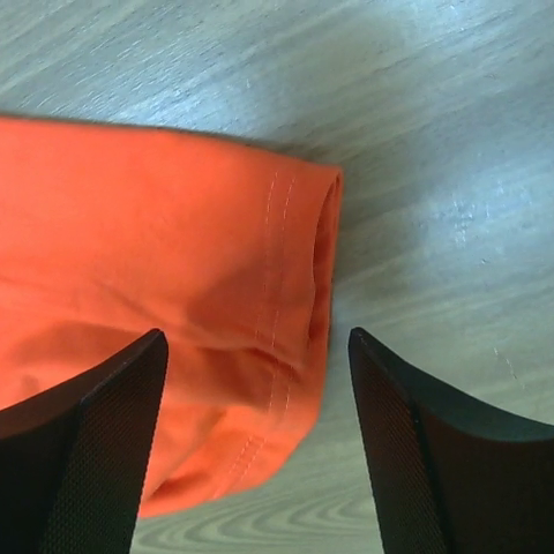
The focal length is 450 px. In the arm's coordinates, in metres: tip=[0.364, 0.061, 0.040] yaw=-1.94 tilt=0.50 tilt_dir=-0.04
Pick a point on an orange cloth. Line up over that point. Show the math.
Orange cloth: pixel (58, 241)
Going straight down, the gripper lands at: (262, 321)
Gap right in the picture ≈ -0.082 m
Gap up in the picture ≈ 0.023 m
Picture right, in the arm's axes = (cos(yaw), sin(yaw)) = (cos(-1.94), sin(-1.94)) = (-0.361, -0.933)
Picture up, in the arm's axes = (-sin(yaw), cos(yaw)) = (0.933, -0.361)
Move = gap right · picture right + gap up · picture up = -0.082 · (-0.361, -0.933) + 0.023 · (0.933, -0.361) = (0.051, 0.068) m
New position = tip + move = (0.364, 0.061) + (0.051, 0.068) = (0.415, 0.129) m
Distance to move = √(0.051² + 0.068²) = 0.085 m
Lined up to begin with (within 0.02 m)? 0.085 ≥ 0.02, so no
